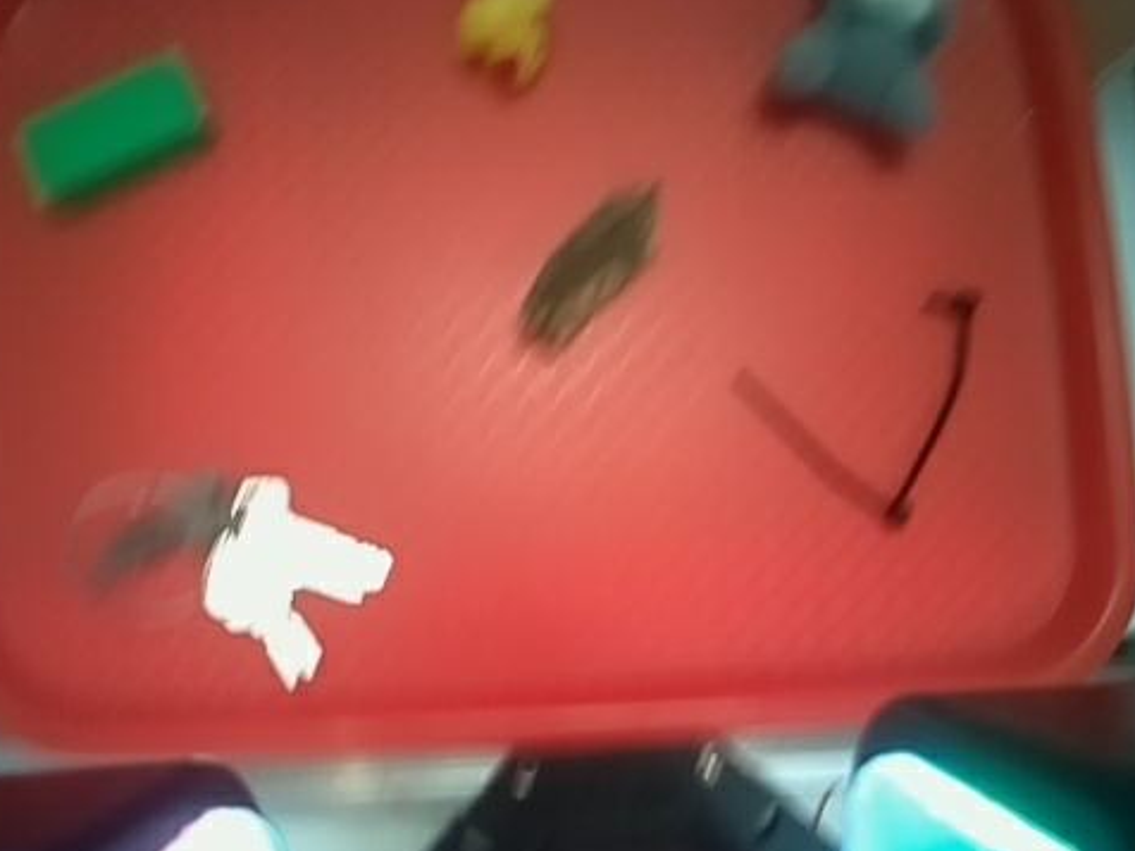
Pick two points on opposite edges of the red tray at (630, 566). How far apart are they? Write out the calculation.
True size ≈ 22.2 cm
Edge pixels: (526, 94), (526, 742)
Size in the image = 742 - 94 = 648 px
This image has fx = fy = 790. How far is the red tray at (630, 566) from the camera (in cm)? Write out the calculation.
Distance = focal length * true size / size in the image = 790 * 22.2 / 648 = 27.1 cm
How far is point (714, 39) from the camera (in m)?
0.276
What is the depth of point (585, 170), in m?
0.272
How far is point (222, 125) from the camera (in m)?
0.263
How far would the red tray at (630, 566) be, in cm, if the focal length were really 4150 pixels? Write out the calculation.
Distance = focal length * true size / size in the image = 4150 * 22.2 / 648 = 142.2 cm
